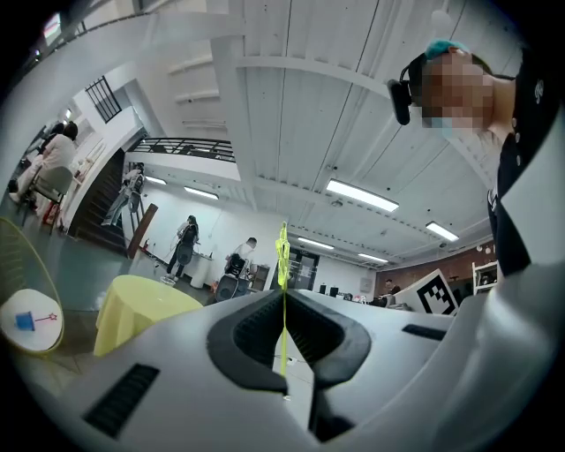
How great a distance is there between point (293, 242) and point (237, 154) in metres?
3.621

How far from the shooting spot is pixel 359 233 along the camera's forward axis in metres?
3.408

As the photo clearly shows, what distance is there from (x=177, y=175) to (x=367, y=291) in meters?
8.253

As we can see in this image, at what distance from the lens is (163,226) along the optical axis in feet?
10.647

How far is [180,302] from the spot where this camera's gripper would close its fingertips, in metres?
0.966

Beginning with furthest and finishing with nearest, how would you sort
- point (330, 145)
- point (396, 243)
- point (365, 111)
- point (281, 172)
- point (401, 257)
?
point (401, 257), point (396, 243), point (281, 172), point (330, 145), point (365, 111)

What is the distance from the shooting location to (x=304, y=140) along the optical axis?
162.8 cm

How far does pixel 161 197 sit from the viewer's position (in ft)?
11.711

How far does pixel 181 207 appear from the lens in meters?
3.528

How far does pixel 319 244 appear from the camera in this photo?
3.906 metres

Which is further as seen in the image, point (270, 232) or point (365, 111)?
point (270, 232)

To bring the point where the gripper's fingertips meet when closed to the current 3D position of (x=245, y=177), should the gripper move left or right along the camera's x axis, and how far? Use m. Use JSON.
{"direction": "left", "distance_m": 0.676}

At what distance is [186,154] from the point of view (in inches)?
121.16

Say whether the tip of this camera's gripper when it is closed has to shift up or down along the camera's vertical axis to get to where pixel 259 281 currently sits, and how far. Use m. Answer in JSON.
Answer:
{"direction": "down", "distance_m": 1.192}

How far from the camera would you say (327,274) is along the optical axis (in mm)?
4994

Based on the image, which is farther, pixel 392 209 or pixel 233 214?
pixel 233 214

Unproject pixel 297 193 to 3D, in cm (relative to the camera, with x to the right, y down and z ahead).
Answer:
(27.9, -59.8, 248.3)

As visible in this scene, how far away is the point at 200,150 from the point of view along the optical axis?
122.05 inches

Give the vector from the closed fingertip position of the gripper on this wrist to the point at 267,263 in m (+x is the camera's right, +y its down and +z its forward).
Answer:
(-0.359, 0.882, 3.057)

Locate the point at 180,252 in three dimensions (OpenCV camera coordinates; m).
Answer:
(-2.143, 0.585, 2.387)

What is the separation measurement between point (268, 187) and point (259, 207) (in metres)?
1.265

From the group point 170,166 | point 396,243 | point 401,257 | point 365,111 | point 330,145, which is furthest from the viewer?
point 401,257

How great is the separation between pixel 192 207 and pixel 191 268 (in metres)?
1.839

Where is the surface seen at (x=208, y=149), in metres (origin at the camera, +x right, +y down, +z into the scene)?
(-1.977, -2.037, 3.045)

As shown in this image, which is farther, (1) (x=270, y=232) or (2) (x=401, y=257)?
(2) (x=401, y=257)

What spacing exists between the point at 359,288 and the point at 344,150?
5.491m

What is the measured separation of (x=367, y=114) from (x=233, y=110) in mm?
1526
